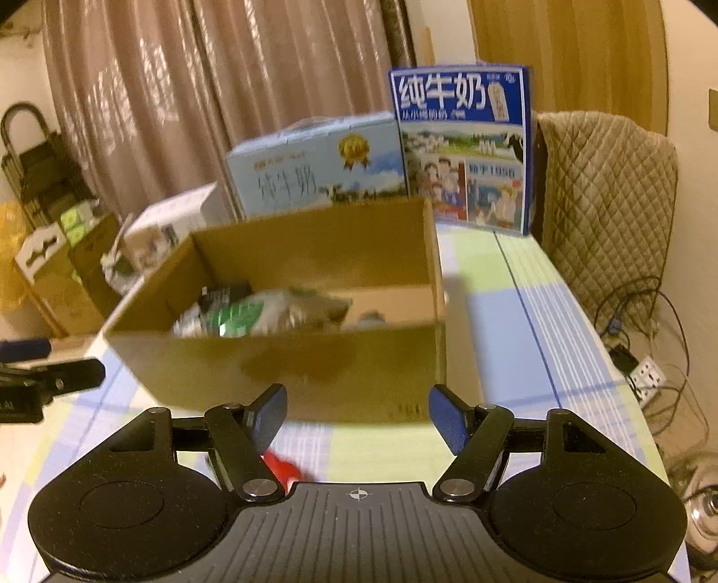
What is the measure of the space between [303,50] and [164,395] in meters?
1.361

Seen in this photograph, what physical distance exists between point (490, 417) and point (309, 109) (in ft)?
4.845

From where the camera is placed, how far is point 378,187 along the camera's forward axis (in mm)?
508

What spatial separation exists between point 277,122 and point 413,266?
117.2cm

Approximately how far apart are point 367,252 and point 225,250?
0.653 ft

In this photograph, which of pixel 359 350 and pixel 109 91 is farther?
pixel 109 91

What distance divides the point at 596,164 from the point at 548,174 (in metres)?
0.119

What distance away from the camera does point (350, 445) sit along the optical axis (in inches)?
11.45

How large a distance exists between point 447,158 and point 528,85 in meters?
0.186

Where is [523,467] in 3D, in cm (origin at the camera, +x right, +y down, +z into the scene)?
(12.7, 12.1, 21.5)

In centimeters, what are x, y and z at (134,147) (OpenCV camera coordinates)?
(-110.6, -80.8, 124.9)

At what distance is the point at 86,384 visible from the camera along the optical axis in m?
0.146

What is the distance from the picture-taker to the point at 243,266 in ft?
1.493

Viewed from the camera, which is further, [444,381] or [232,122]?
[232,122]

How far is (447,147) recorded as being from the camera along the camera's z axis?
47.7cm

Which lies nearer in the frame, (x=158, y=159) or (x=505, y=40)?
(x=505, y=40)

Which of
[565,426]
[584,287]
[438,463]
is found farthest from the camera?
[584,287]

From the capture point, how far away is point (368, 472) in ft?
0.874

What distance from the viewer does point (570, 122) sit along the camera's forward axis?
0.452 m

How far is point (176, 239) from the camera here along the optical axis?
1.750 ft

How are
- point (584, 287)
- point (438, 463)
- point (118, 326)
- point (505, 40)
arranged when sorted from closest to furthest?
point (438, 463)
point (118, 326)
point (505, 40)
point (584, 287)

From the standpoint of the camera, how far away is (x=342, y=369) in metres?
0.246

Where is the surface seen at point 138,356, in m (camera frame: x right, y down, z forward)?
(-0.220, 0.046, 0.284)
